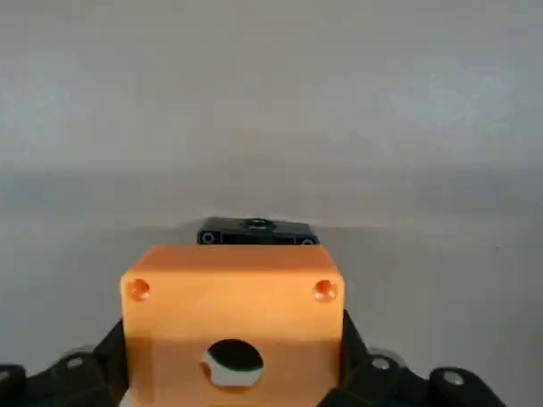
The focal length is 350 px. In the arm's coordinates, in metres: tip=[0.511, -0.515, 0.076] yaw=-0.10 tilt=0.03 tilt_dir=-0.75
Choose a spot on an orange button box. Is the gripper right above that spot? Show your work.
Orange button box: at (232, 317)
Spot straight below the gripper: (240, 317)
Error right in the picture ≈ -0.001 m
Error up in the picture ≈ 0.018 m
Picture right, in the arm's axes = (cos(yaw), sin(yaw)) = (cos(-0.10), sin(-0.10)) = (0.995, -0.100)
Picture up, in the arm's axes = (-sin(yaw), cos(yaw)) = (0.100, 0.995)
Move = error right · picture right + error up · picture up = -0.001 · (0.995, -0.100) + 0.018 · (0.100, 0.995) = (0.001, 0.018) m
New position = tip + move = (0.511, -0.515) + (0.001, 0.018) = (0.512, -0.497) m
Distance to move = √(0.001² + 0.018²) = 0.018 m
Lined up (within 0.02 m)? 0.018 < 0.02, so yes
